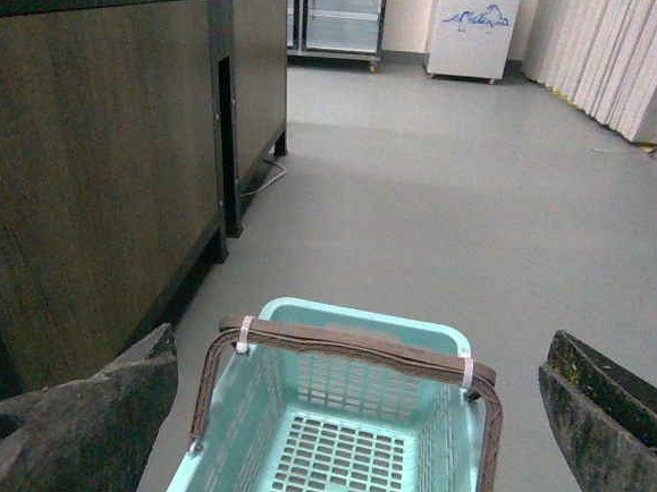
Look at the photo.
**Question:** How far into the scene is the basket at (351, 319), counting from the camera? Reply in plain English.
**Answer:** The basket at (351, 319) is at a depth of 622 mm.

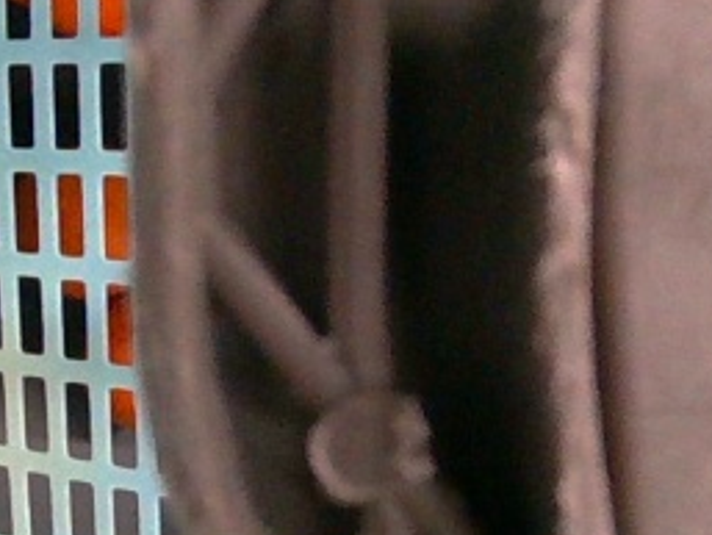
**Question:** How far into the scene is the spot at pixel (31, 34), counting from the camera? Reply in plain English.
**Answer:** The spot at pixel (31, 34) is at a depth of 277 mm.

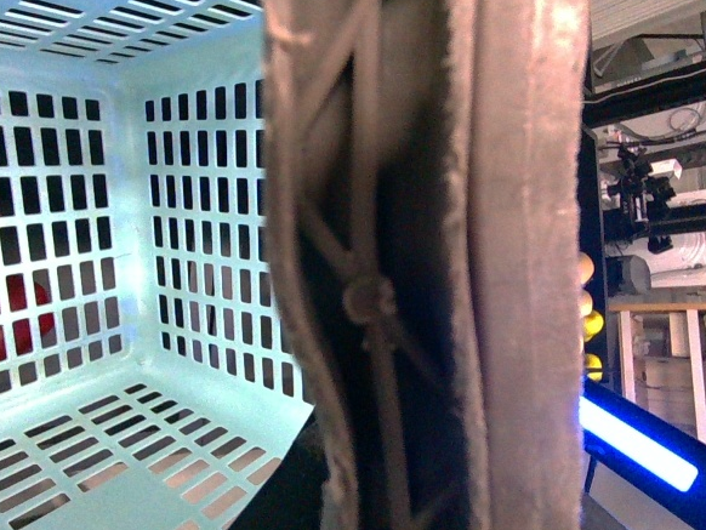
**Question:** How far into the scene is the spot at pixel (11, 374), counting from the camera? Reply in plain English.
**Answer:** The spot at pixel (11, 374) is at a depth of 287 mm.

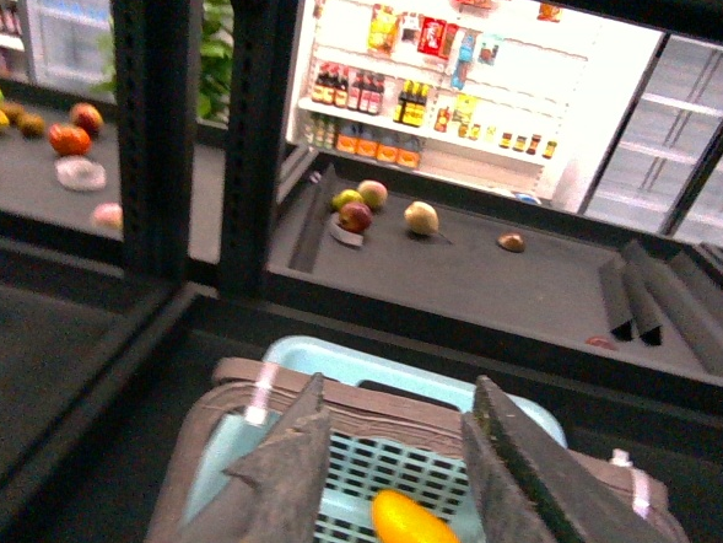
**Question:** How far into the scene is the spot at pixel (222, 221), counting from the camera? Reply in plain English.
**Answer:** The spot at pixel (222, 221) is at a depth of 784 mm.

